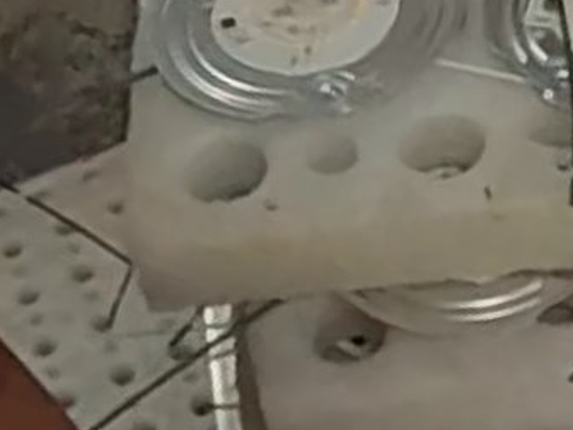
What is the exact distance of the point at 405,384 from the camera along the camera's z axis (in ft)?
1.336

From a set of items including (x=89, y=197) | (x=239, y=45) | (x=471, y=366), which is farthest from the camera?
(x=89, y=197)

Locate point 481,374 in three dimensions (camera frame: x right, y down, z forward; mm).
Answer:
(60, 49, 404)

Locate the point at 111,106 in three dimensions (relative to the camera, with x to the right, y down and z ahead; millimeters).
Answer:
(-237, -148, 1824)

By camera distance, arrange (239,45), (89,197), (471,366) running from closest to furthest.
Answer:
(471,366) → (239,45) → (89,197)

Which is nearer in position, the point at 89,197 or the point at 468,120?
the point at 468,120

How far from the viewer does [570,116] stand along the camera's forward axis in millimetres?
411

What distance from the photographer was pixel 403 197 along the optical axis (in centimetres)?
40.6

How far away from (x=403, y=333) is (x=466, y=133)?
66 millimetres

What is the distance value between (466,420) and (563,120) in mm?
100

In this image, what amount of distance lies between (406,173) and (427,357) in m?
0.057

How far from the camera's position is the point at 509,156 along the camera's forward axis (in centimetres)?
40.8

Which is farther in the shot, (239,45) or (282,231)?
(239,45)

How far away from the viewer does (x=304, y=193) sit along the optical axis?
16.43 inches

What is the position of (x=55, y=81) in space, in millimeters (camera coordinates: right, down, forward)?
(-318, -186, 1860)

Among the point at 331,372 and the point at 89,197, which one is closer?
the point at 331,372

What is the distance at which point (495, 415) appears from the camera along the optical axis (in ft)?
1.378

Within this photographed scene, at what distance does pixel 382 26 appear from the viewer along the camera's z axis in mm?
448

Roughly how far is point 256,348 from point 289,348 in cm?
1.0

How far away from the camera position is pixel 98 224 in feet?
5.013

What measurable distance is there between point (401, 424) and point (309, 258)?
0.196 ft

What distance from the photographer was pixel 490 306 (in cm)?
41.8

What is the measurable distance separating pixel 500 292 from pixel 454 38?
0.088m
